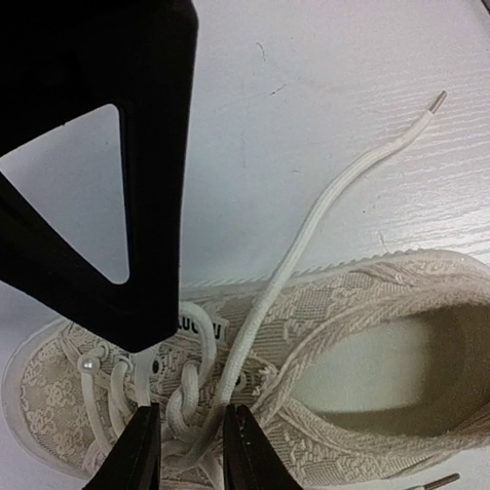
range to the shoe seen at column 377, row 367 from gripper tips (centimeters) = 6
